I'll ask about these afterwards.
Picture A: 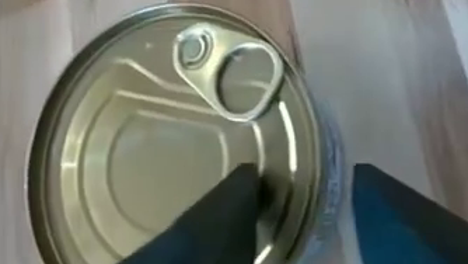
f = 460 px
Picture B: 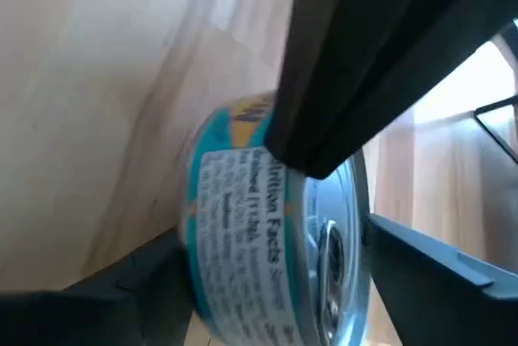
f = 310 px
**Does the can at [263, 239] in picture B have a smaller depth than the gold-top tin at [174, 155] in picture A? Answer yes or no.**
yes

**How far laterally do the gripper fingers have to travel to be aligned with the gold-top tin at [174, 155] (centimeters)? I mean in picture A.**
left by 3.3cm

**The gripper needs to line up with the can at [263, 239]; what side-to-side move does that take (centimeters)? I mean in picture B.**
left by 1.0cm

